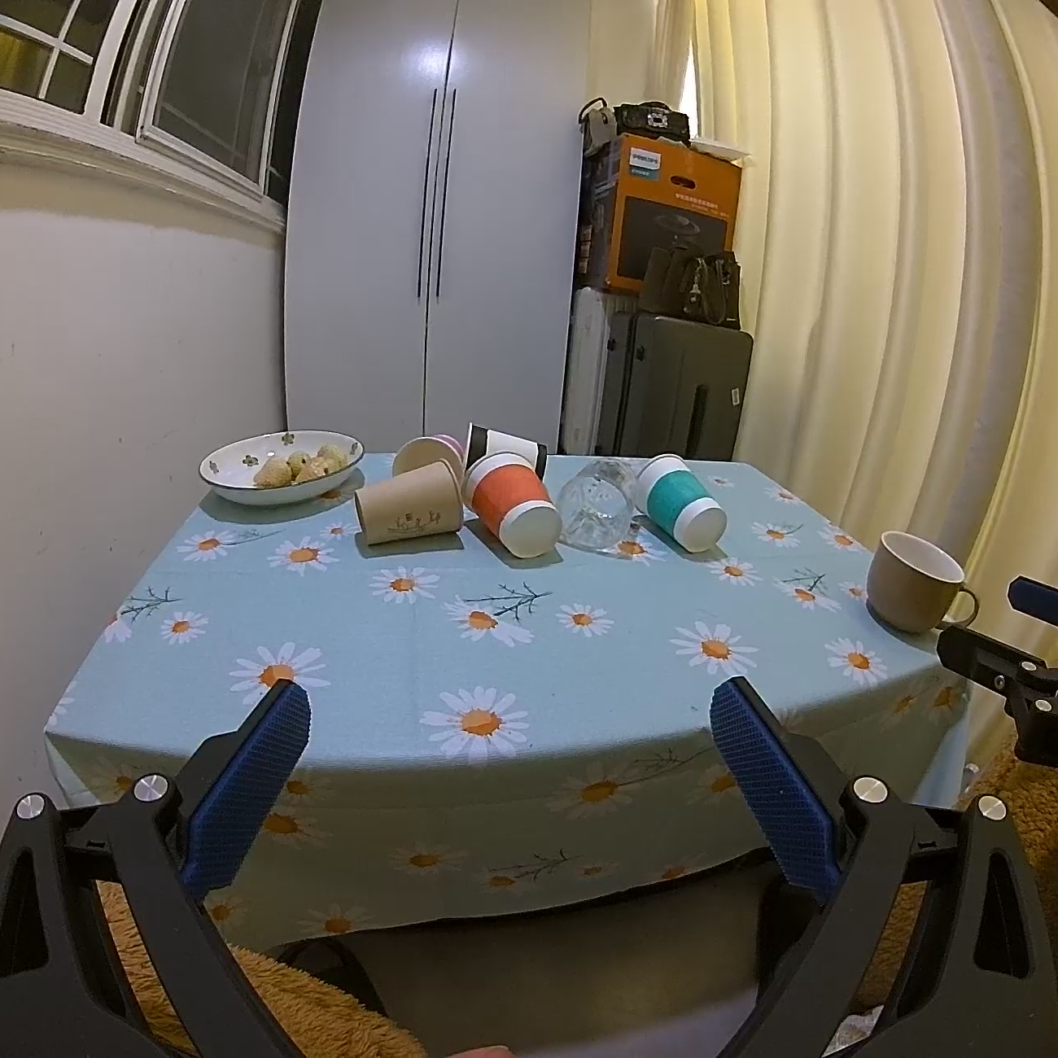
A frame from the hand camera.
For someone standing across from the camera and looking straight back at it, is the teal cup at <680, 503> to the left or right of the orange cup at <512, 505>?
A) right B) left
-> B)
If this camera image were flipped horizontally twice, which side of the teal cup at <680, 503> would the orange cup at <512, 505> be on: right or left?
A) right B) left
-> B)
